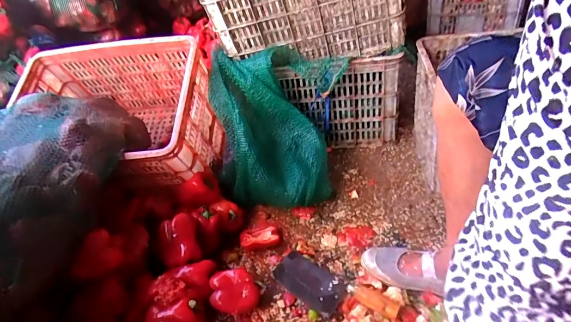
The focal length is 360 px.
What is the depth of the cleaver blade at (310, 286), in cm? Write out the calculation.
Edge pixels: (280, 261), (339, 304)
True size ≈ 14.9 cm
Size in pixels = sqrt((339 - 280)^2 + (304 - 261)^2) = 73 px
Distance = focal length * true size / size in pixels = 360 * 14.9 / 73 = 73.5 cm
